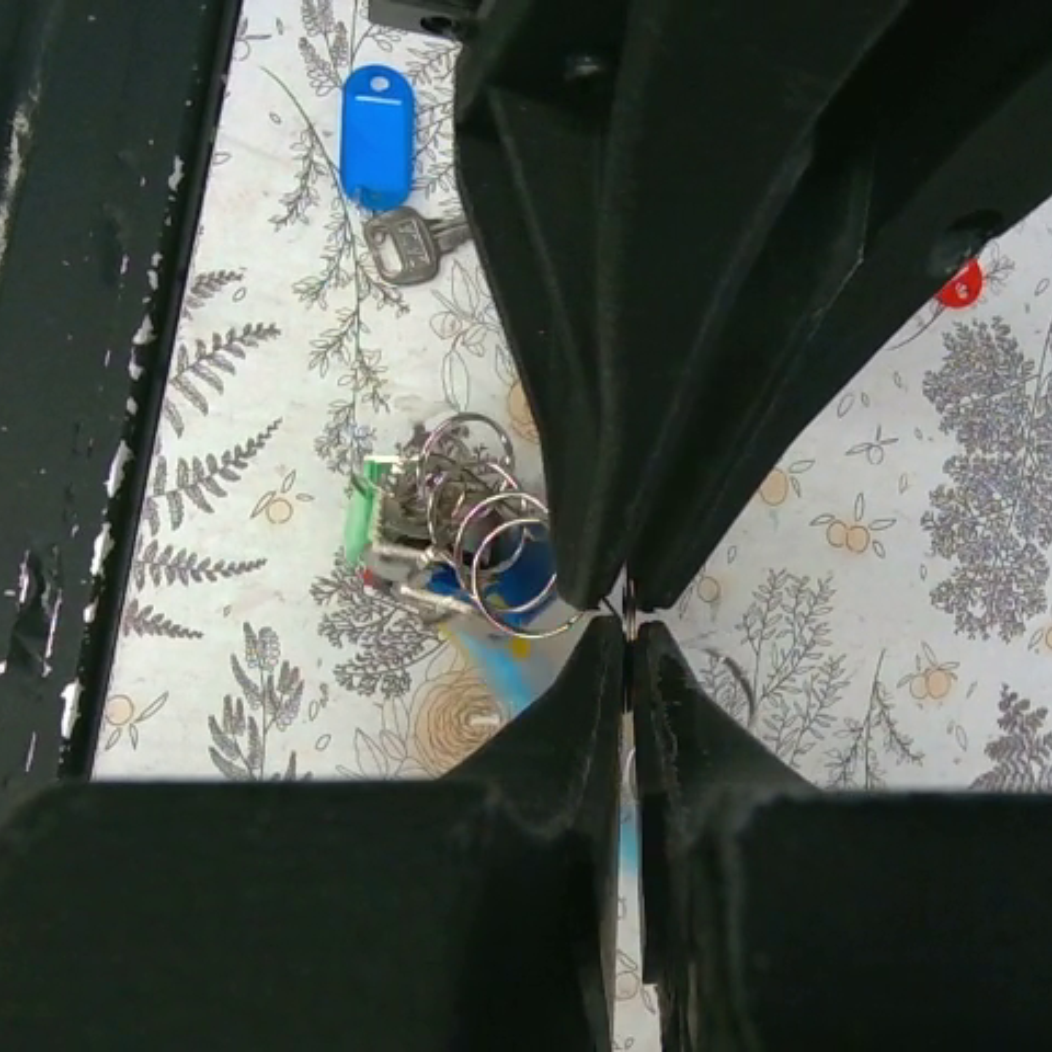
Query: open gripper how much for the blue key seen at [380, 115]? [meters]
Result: 0.021 m
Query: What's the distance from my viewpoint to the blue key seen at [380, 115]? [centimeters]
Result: 26.8 cm
